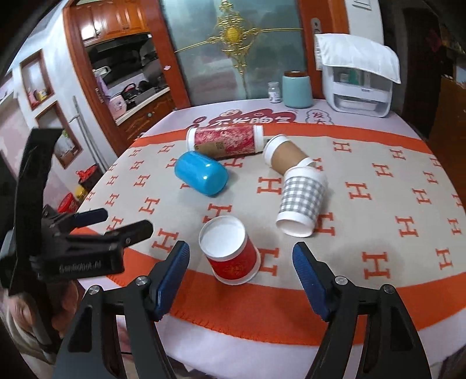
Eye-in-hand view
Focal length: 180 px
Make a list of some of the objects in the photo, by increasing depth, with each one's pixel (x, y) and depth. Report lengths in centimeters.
- red paper cup: [225, 242], 19.1 cm
- gray checkered paper cup: [305, 188], 23.7 cm
- brown paper cup: [279, 153], 31.1 cm
- blue cup: [203, 173], 32.0 cm
- red cylindrical container: [215, 142], 37.9 cm
- white plastic storage box: [345, 89], 43.8 cm
- teal canister: [297, 93], 53.3 cm
- small glass bottle: [274, 92], 61.7 cm
- pink kitchen appliance: [117, 105], 117.6 cm

